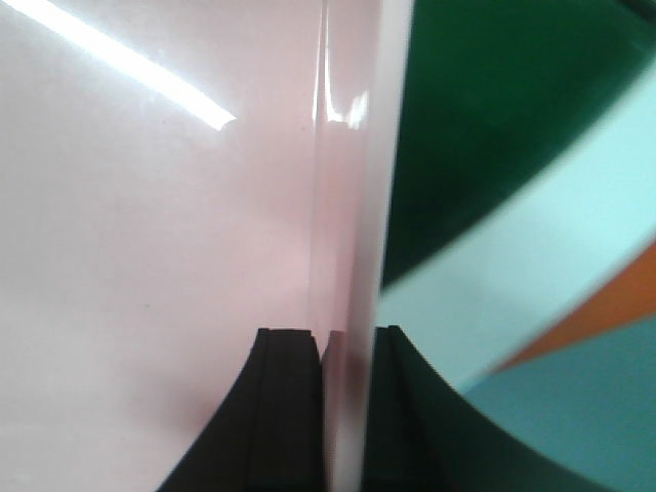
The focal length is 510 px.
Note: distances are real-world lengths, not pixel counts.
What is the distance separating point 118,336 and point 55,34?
0.354ft

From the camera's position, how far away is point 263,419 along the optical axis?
0.260ft

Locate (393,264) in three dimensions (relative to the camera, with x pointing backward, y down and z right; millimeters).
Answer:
(-252, 18, 33)

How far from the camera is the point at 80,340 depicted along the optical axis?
7.36 inches

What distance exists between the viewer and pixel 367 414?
8.0 centimetres

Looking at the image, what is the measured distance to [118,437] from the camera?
0.193 m

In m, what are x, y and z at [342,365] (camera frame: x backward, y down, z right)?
(-0.090, 0.024, 0.003)

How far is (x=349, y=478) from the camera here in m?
0.070

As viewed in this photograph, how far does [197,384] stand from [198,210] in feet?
0.218

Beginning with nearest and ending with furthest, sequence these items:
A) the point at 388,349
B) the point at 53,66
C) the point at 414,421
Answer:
the point at 414,421 < the point at 388,349 < the point at 53,66

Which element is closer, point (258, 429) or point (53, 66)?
point (258, 429)

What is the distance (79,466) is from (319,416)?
0.512 feet

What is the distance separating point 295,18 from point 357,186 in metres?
0.095

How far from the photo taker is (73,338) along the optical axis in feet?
0.612

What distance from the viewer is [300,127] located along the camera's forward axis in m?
0.194

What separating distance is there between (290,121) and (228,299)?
0.072m

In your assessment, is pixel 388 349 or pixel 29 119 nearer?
pixel 388 349

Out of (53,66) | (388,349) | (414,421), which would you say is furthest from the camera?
(53,66)

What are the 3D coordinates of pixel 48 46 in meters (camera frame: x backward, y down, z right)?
(-0.172, -0.061, -0.094)

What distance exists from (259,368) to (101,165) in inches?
4.64

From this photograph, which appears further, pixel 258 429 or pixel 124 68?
pixel 124 68

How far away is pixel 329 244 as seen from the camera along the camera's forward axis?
177mm

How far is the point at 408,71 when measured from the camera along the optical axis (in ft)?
1.014
